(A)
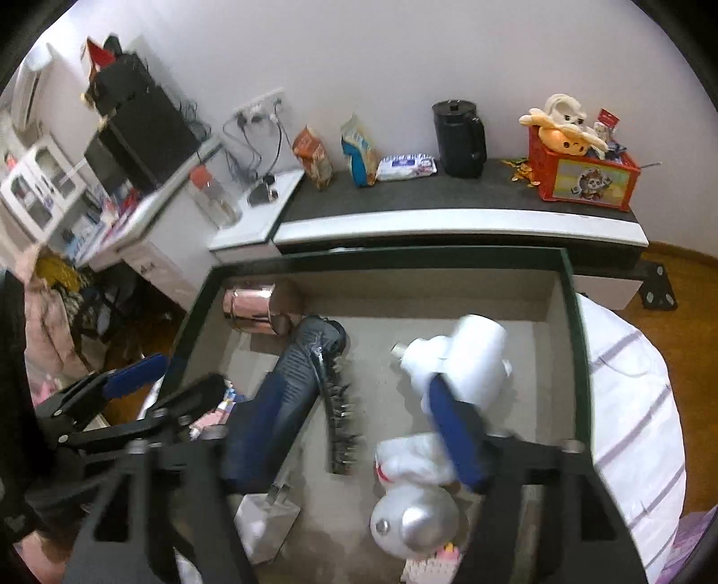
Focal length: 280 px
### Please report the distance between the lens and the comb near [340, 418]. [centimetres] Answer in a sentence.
In camera coordinates, the comb near [340, 418] has a depth of 16.8 cm.

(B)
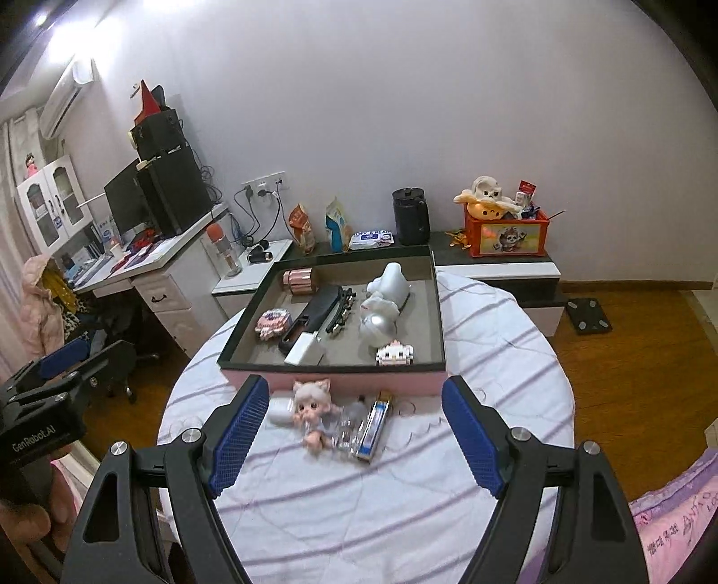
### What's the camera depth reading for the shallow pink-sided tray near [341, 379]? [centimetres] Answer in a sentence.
The shallow pink-sided tray near [341, 379] lies at roughly 29.5 cm from the camera.

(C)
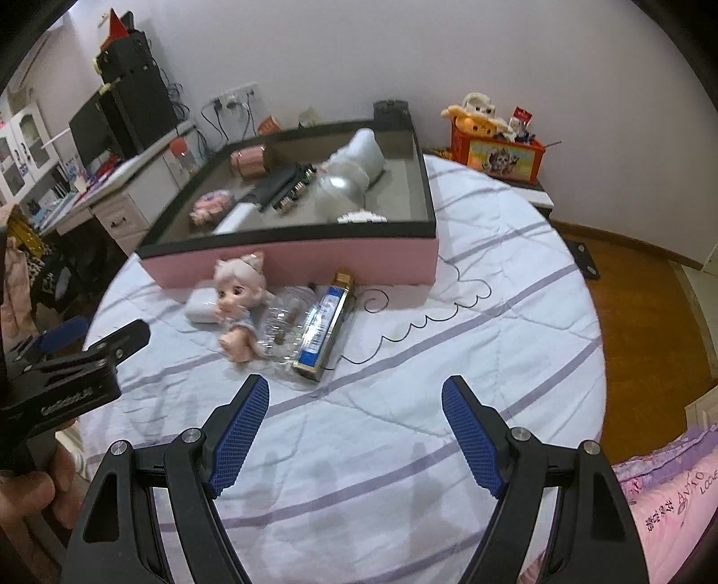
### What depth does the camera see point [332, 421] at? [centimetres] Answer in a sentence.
Along the camera's viewing axis, point [332, 421] is 15.9 cm out.

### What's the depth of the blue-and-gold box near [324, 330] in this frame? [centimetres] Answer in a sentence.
The camera sees the blue-and-gold box near [324, 330] at a depth of 17.8 cm.

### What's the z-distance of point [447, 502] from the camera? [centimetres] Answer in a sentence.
As far as I can tell, point [447, 502] is 12.0 cm from the camera.

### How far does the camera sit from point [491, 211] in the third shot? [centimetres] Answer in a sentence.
The z-distance from the camera to point [491, 211] in the third shot is 24.9 cm.

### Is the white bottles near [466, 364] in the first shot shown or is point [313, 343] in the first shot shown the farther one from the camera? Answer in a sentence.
Of the pair the white bottles near [466, 364] in the first shot shown and point [313, 343] in the first shot shown, the one farther out is point [313, 343] in the first shot shown.

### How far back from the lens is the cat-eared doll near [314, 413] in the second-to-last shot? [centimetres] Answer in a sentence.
The cat-eared doll near [314, 413] in the second-to-last shot appears at a camera distance of 27.2 cm.

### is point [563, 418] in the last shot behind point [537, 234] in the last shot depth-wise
no

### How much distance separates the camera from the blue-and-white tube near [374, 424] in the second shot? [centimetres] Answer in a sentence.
The blue-and-white tube near [374, 424] in the second shot is at a depth of 26.6 cm.

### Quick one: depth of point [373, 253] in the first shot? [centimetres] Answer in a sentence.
In camera coordinates, point [373, 253] in the first shot has a depth of 17.8 cm.

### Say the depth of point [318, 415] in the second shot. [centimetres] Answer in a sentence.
Looking through the camera, point [318, 415] in the second shot is about 27.3 cm away.

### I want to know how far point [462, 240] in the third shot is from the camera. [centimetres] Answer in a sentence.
From where the picture was taken, point [462, 240] in the third shot is about 23.1 cm away.

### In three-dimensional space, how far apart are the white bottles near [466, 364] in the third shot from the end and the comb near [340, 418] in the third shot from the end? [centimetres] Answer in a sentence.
The Euclidean distance from the white bottles near [466, 364] in the third shot from the end to the comb near [340, 418] in the third shot from the end measures 9.0 cm.

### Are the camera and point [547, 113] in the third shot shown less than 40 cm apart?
no

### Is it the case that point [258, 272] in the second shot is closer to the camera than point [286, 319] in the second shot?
no

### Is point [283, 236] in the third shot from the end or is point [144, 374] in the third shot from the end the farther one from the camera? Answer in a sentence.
Comparing point [283, 236] in the third shot from the end with point [144, 374] in the third shot from the end, the object at greater depth is point [283, 236] in the third shot from the end.

